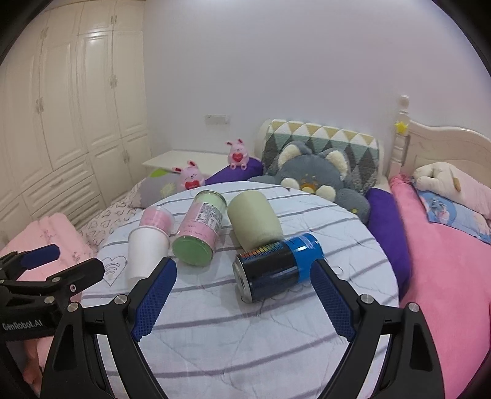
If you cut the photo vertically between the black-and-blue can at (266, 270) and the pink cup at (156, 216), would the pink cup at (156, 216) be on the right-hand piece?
no
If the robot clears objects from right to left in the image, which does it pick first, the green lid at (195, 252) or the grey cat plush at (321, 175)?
the grey cat plush
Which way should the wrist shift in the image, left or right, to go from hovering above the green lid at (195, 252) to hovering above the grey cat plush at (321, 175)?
right
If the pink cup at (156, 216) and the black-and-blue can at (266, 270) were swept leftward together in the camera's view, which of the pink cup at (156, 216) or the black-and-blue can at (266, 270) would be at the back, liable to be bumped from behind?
the black-and-blue can
